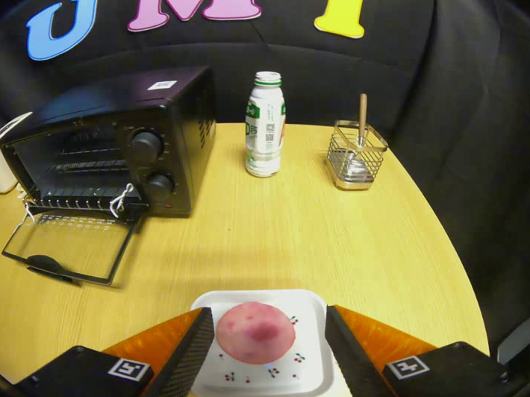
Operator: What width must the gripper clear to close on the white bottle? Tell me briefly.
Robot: The white bottle: about 6.1 cm.
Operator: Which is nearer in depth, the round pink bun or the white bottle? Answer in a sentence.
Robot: Pretty sure it's the round pink bun.
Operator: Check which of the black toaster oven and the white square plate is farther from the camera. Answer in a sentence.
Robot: It would be the black toaster oven.
